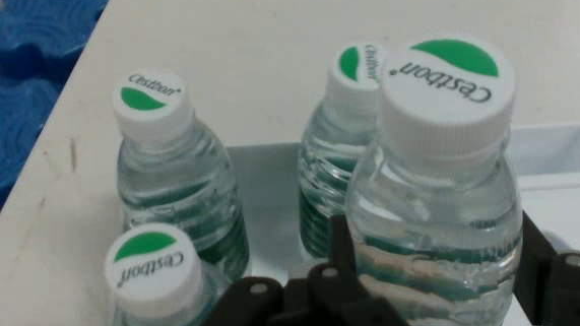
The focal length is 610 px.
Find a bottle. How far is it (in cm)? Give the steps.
Position in the image: (175, 168)
Edge pixels: (118, 187), (232, 167)
Size in the image = √((232 − 118)² + (187 − 167)²) = 116 px
Physical size ≈ 5.7 cm
Distance from the camera = focal length × physical size ÷ size in the image = 610 × 5.7 ÷ 116 = 30.0 cm
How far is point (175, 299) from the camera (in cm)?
22.0
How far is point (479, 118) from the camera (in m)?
0.138
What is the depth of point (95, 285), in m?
0.426
